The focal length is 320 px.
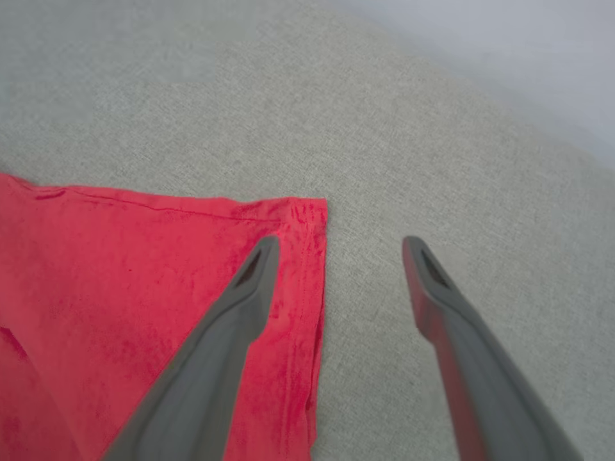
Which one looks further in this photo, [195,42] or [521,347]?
[195,42]

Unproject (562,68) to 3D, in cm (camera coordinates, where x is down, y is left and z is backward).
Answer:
(-21.4, -33.6, -37.1)

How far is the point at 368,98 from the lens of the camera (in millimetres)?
285

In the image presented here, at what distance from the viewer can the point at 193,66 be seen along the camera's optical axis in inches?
11.32

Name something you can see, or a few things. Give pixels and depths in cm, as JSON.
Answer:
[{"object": "garment", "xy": [121, 289], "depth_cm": 22.8}]

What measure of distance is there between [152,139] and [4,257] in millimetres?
132

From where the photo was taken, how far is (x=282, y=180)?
0.254 metres

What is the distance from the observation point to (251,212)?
0.245 metres

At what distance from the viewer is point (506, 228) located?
0.249m

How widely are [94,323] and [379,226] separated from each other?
0.211 meters

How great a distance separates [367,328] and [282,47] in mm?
268

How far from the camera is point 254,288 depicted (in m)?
0.087

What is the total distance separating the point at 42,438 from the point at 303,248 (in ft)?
0.681

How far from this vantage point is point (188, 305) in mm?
225

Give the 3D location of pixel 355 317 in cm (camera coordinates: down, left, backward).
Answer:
(6.3, -3.5, -22.5)

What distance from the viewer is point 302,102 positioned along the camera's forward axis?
0.916ft

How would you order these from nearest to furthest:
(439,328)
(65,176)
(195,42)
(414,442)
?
(439,328)
(414,442)
(65,176)
(195,42)

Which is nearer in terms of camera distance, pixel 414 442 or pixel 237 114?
pixel 414 442
